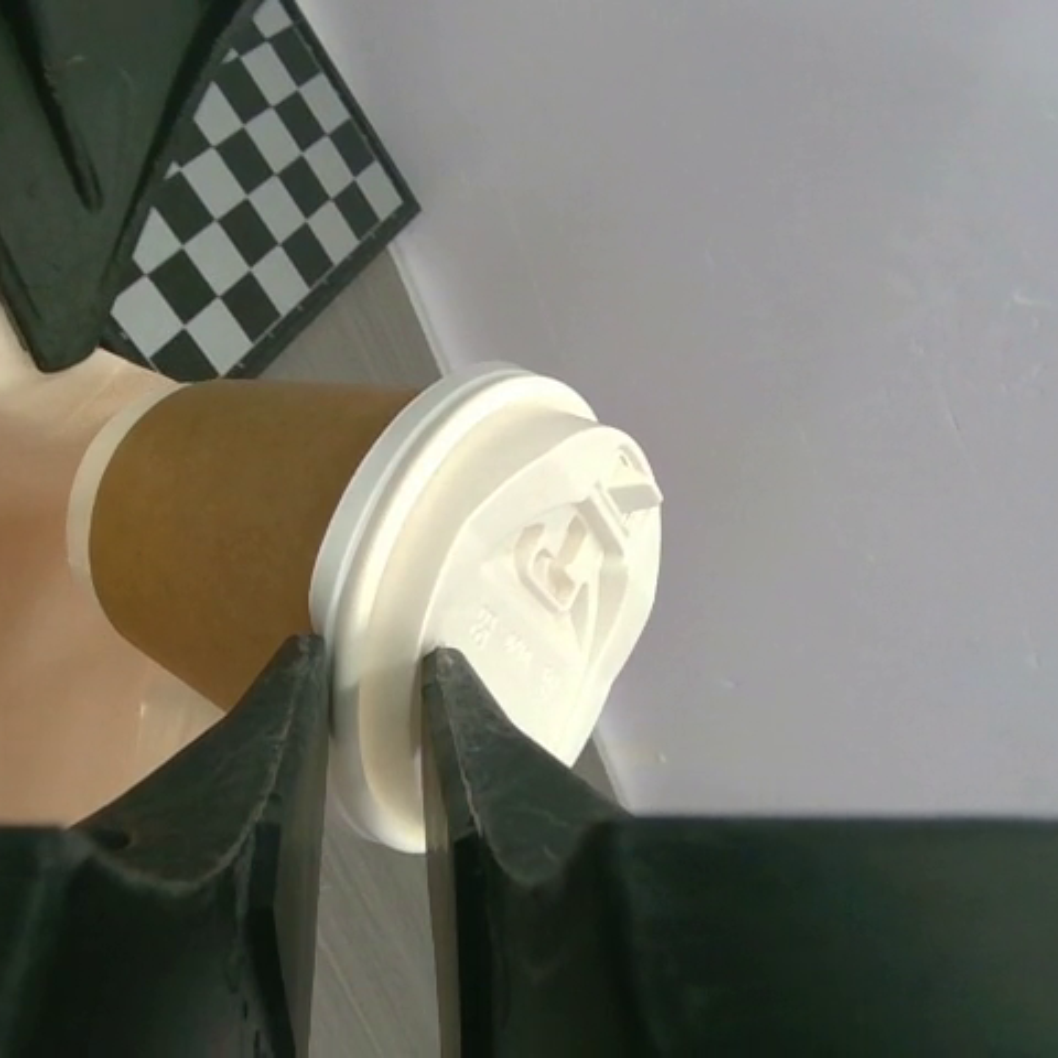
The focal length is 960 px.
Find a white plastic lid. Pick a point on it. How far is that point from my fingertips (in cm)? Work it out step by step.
Where the fingertips would meet: pixel (374, 656), depth ≈ 14.9 cm
White plastic lid: pixel (486, 556), depth ≈ 14.7 cm
Ahead = object depth - fingertip depth = 14.7 - 14.9 = -0.2 cm
Right of the fingertips ≈ 1.7 cm
Down from the fingertips ≈ -1.6 cm
Total distance = √(ahead² + right² + down²) = √((-0.2)² + 1.7² + (-1.6)²) = 2.3 cm
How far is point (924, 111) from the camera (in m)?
0.537
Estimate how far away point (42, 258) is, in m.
0.187
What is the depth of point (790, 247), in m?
0.605
